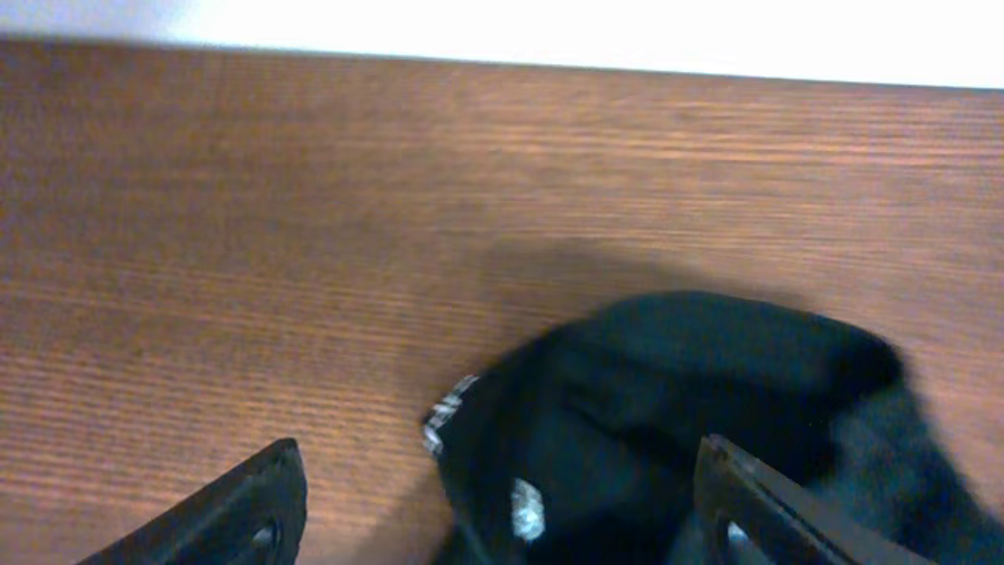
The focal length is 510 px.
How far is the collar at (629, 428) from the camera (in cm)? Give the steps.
Actual size ≈ 14.5 cm
Edges: (425, 428), (931, 428)
Apparent size = 931 − 425 = 506 px
Depth = focal length × actual size ÷ apparent size = 510 × 14.5 ÷ 506 = 14.6 cm
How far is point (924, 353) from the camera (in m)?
0.150
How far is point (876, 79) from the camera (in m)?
0.165
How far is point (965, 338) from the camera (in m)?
0.151
